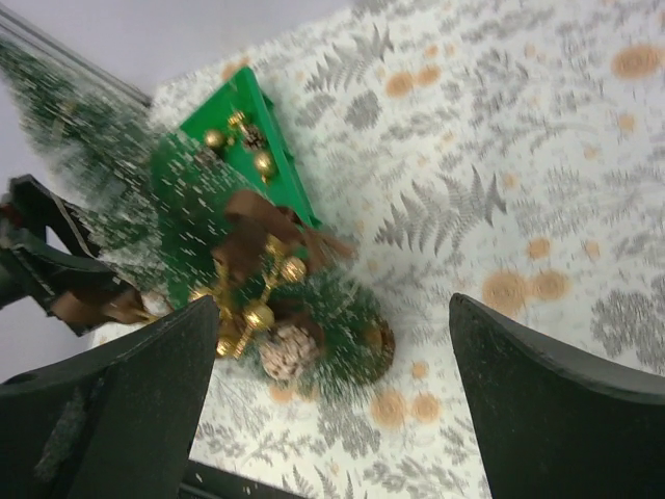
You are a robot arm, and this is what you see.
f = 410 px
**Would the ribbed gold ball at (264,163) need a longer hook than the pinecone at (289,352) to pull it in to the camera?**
yes

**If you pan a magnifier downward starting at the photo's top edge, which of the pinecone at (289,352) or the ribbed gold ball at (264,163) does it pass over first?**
the ribbed gold ball

